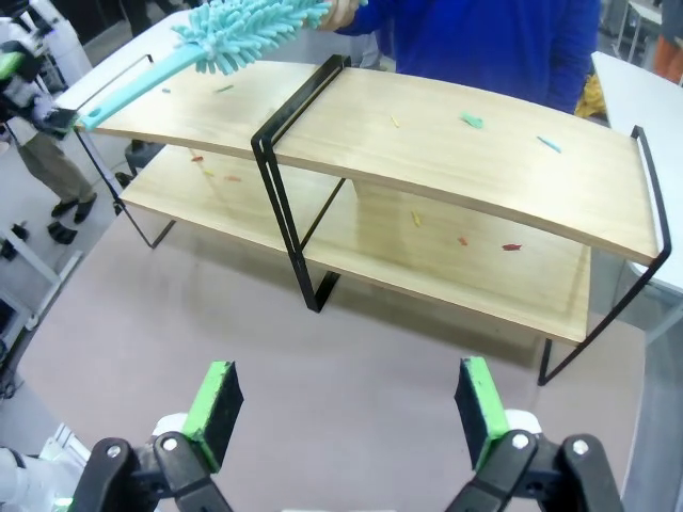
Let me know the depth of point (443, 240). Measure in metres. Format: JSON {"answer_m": 0.522}
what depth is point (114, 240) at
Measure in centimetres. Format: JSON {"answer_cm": 81.4}
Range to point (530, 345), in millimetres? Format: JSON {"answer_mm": 581}
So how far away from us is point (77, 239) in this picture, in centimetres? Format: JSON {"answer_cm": 196.8}
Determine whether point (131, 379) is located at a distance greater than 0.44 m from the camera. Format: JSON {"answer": true}
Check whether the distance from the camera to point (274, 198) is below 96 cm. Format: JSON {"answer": true}
